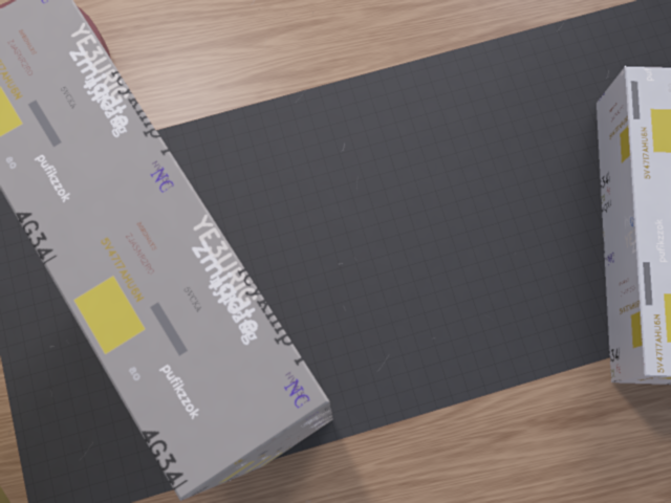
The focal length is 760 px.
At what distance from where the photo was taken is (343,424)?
0.534m

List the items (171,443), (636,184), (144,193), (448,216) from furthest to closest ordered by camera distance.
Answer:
(448,216)
(636,184)
(144,193)
(171,443)

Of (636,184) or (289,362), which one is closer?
(289,362)

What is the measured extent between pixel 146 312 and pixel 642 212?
36.8 centimetres

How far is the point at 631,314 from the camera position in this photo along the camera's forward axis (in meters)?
0.507

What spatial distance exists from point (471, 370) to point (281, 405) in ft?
1.026

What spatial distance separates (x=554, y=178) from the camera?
1.895 ft

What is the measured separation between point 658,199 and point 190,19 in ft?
1.249

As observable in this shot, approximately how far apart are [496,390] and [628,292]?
11.3 cm

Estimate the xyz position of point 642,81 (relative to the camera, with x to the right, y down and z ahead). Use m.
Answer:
(0.214, -0.119, 0.530)

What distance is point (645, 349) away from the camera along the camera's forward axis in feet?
1.592

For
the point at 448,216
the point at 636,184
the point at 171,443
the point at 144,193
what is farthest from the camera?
the point at 448,216

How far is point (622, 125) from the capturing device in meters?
0.535

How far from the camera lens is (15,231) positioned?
0.568 metres

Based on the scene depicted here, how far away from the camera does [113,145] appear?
277mm

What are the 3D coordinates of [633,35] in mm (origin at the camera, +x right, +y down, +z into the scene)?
(238, -173, 606)

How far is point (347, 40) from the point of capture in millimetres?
605

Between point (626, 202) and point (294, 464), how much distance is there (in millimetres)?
293

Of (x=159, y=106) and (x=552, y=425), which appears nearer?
(x=552, y=425)

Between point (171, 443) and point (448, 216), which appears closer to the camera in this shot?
point (171, 443)

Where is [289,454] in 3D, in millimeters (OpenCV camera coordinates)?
(-32, 142, 530)

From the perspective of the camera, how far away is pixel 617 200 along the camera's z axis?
54.0cm

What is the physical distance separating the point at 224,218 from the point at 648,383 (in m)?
0.328
